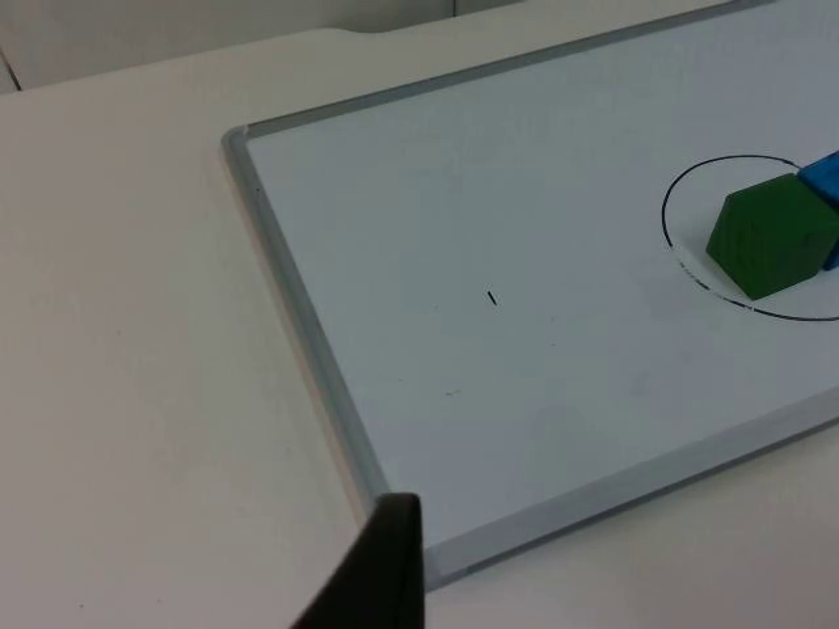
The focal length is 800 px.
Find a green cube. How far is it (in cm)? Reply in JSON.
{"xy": [776, 232], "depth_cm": 47.1}
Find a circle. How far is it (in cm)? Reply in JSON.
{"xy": [753, 169], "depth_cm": 57.9}
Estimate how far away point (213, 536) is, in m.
0.408
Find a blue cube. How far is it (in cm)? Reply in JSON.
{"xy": [814, 176], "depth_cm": 49.6}
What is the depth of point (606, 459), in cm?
43.1
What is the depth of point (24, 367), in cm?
47.9
